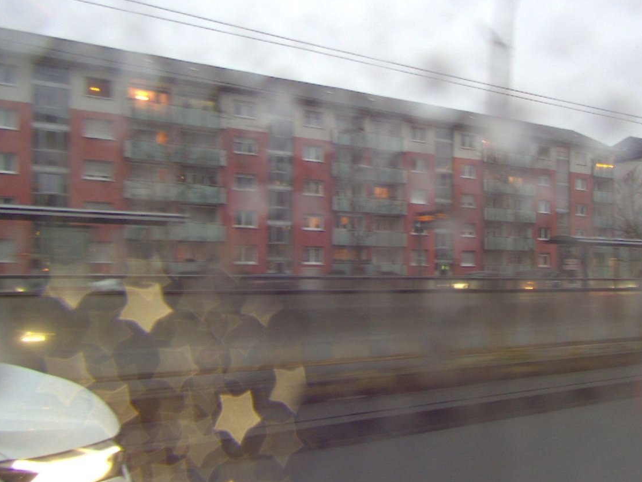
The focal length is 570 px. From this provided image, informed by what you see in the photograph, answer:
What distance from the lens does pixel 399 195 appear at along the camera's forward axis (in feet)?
162

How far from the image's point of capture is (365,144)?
1892 inches

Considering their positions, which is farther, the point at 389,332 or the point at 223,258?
the point at 223,258

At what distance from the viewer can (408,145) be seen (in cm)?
4990

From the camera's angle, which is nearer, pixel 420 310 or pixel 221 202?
pixel 420 310

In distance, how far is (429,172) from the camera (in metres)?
50.8

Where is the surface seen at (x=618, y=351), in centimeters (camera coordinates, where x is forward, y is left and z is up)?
(768, -409, -146)

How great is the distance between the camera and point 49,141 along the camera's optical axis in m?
39.2

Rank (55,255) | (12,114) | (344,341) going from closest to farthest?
1. (344,341)
2. (55,255)
3. (12,114)

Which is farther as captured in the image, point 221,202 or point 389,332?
point 221,202

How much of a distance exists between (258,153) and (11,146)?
1634 cm

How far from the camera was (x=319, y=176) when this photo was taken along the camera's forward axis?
45.9 metres

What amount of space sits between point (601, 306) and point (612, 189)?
72.3m

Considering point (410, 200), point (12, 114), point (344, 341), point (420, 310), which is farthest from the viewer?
point (410, 200)

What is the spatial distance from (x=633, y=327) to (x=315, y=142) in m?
39.0

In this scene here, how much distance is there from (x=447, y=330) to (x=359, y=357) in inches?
45.7

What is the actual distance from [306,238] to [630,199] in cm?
4630

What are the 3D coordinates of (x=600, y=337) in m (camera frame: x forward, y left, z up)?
(7.66, -3.82, -1.27)

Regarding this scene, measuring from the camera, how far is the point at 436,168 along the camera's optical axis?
5173 cm

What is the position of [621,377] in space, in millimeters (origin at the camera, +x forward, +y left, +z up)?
(6866, -3699, -1610)

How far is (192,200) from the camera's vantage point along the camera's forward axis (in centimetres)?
4182

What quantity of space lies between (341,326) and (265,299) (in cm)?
1301

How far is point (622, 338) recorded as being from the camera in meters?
8.10
